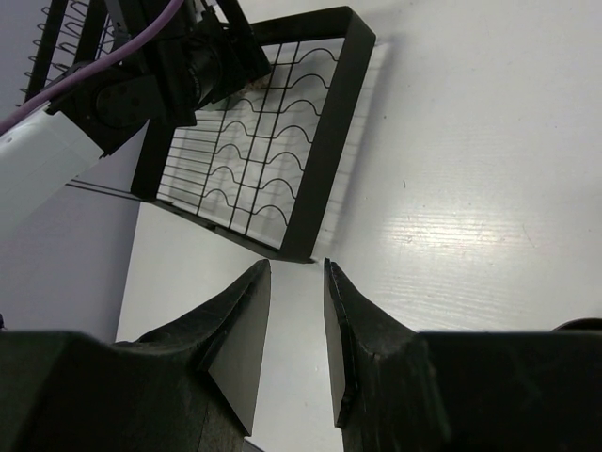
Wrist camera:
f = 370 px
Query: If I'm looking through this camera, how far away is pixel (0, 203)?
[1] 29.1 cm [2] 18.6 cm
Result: [1] 29.1 cm
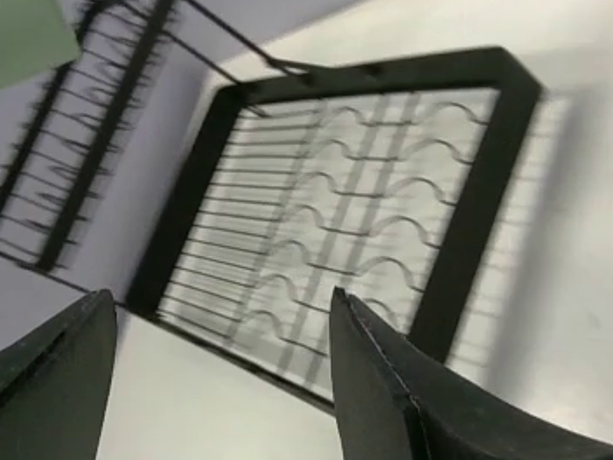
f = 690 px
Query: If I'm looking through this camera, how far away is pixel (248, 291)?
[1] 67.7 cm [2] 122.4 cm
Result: [1] 67.7 cm
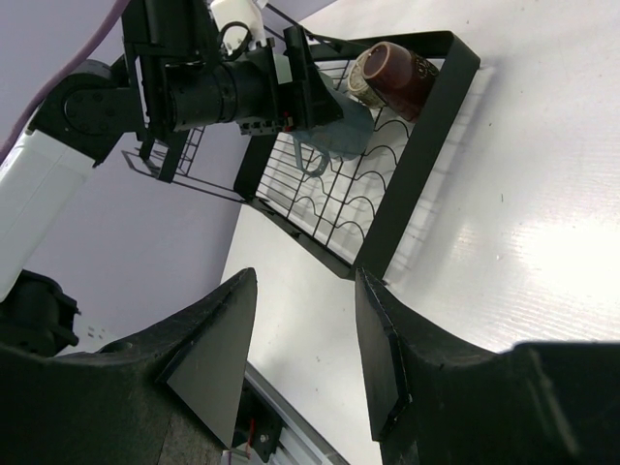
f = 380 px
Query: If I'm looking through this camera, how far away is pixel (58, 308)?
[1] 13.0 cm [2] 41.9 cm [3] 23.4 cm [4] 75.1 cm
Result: [2] 41.9 cm
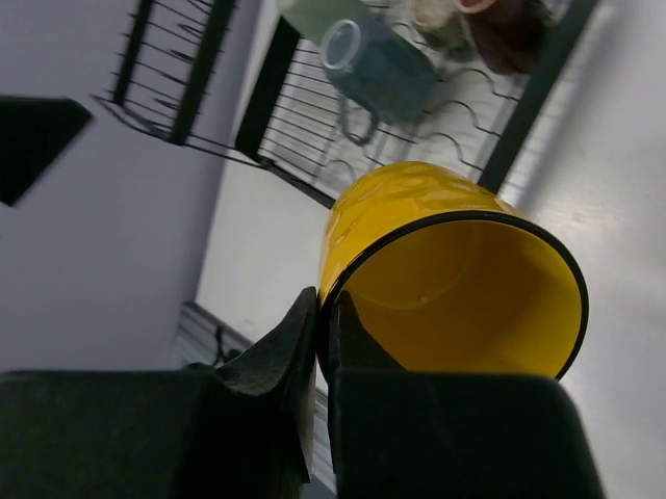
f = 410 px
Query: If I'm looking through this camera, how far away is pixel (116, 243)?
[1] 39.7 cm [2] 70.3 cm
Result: [2] 70.3 cm
